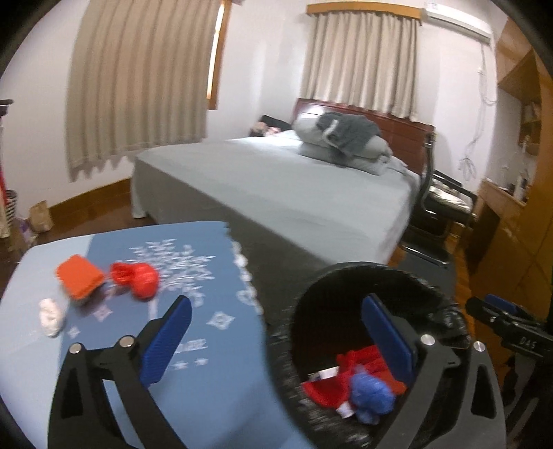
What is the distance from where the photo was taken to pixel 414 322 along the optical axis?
1.045ft

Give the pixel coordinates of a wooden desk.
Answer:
(501, 213)

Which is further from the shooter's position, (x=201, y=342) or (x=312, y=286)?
(x=312, y=286)

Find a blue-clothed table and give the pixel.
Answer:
[214, 390]

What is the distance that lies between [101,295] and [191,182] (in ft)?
2.37

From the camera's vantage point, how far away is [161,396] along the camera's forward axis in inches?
6.11

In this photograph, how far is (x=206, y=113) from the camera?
1990 millimetres

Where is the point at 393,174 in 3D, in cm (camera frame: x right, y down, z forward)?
(96.7, -50.3, 150.3)

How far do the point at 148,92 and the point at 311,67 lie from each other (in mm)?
1968

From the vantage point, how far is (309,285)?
1.024 feet

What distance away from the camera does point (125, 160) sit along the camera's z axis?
158.6 centimetres

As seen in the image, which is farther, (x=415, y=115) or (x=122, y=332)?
(x=415, y=115)

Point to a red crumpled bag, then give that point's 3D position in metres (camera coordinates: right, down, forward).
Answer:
(138, 277), at (-0.196, 0.060, 0.253)

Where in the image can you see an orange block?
(79, 277)

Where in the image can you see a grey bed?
[293,192]

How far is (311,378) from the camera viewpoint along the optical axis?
29.9cm

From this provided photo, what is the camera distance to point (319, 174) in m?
1.10

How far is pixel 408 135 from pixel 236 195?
6.683ft

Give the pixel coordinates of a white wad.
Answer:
(52, 315)

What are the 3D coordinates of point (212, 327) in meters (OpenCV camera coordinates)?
(-0.083, 0.121, 0.251)

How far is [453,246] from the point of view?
153.5cm

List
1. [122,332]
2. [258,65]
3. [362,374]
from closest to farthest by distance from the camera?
1. [122,332]
2. [362,374]
3. [258,65]

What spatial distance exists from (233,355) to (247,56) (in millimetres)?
3100
